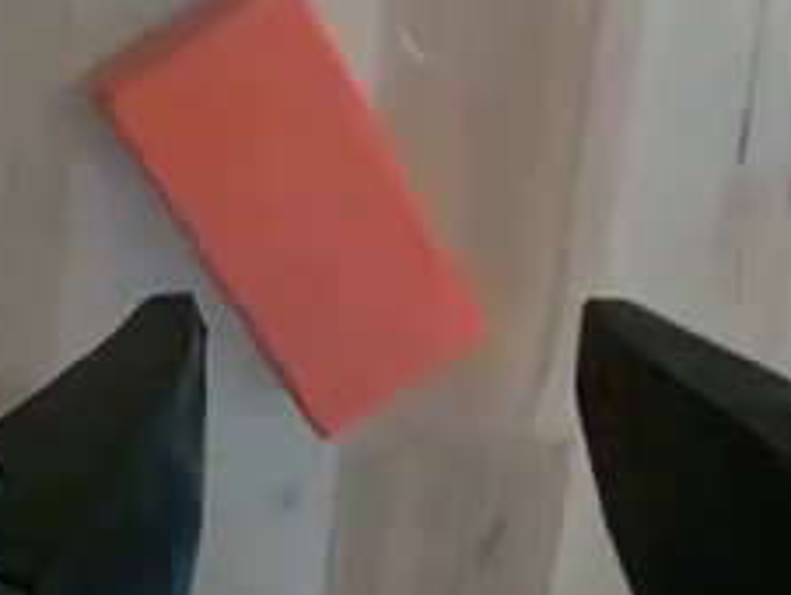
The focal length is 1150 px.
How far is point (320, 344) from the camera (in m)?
0.160
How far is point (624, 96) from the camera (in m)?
0.177
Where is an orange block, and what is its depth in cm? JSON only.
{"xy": [239, 113], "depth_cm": 14.7}
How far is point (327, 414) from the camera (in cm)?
16.3
